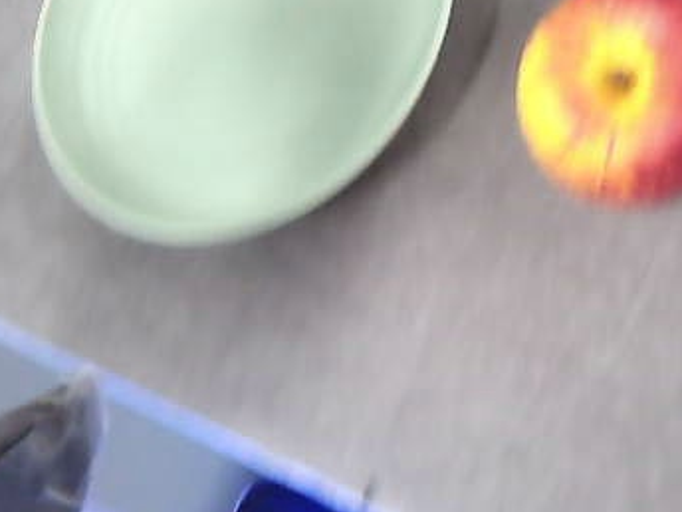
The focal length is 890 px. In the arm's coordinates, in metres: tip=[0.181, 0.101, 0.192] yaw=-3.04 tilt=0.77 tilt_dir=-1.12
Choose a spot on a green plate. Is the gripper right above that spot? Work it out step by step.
Green plate: pixel (244, 20)
Where the gripper would land: (584, 482)
Offset right in the picture ≈ -0.141 m
Offset up in the picture ≈ 0.202 m
Picture right, in the arm's axes = (cos(yaw), sin(yaw)) = (cos(-3.04), sin(-3.04)) = (-0.995, -0.101)
Picture up, in the arm's axes = (-sin(yaw), cos(yaw)) = (0.101, -0.995)
Move = offset right · picture right + offset up · picture up = -0.141 · (-0.995, -0.101) + 0.202 · (0.101, -0.995) = (0.161, -0.187) m
New position = tip + move = (0.181, 0.101) + (0.161, -0.187) = (0.342, -0.086) m
Length of the move = √(0.161² + (-0.187)²) = 0.247 m
Lined up (within 0.02 m)? 0.247 ≥ 0.02, so no
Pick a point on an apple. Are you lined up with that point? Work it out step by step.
Apple: pixel (631, 76)
Where the gripper would land: (584, 482)
Offset right in the picture ≈ 0.029 m
Offset up in the picture ≈ 0.115 m
Picture right, in the arm's axes = (cos(yaw), sin(yaw)) = (cos(-3.04), sin(-3.04)) = (-0.995, -0.101)
Picture up, in the arm's axes = (-sin(yaw), cos(yaw)) = (0.101, -0.995)
Move = offset right · picture right + offset up · picture up = 0.029 · (-0.995, -0.101) + 0.115 · (0.101, -0.995) = (-0.017, -0.117) m
New position = tip + move = (0.181, 0.101) + (-0.017, -0.117) = (0.164, -0.016) m
Length of the move = √((-0.017)² + (-0.117)²) = 0.118 m
Lined up (within 0.02 m)? 0.118 ≥ 0.02, so no
